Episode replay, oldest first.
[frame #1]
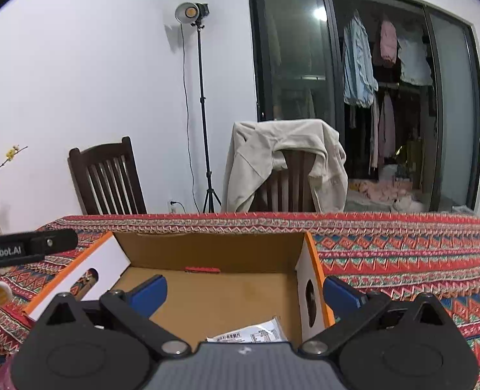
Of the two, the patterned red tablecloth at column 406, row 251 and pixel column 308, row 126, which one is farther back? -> pixel column 308, row 126
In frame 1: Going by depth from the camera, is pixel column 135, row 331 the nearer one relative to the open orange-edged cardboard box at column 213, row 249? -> yes
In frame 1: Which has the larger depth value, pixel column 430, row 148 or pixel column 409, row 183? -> pixel column 409, row 183
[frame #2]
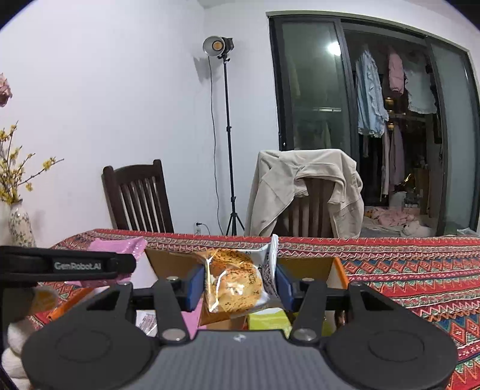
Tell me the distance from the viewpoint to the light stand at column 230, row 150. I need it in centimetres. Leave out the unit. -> 171.5
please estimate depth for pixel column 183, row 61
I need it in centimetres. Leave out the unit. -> 129.0
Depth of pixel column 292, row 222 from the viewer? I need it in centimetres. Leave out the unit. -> 112.2
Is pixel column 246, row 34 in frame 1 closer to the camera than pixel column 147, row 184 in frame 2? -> no
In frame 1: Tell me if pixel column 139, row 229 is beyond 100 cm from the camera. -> no
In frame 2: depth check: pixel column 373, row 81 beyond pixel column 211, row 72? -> yes
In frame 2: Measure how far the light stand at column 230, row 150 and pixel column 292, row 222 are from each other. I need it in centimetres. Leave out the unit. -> 88.4
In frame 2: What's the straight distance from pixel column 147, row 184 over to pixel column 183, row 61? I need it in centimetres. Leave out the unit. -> 99.2
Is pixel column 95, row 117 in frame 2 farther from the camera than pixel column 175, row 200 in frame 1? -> no
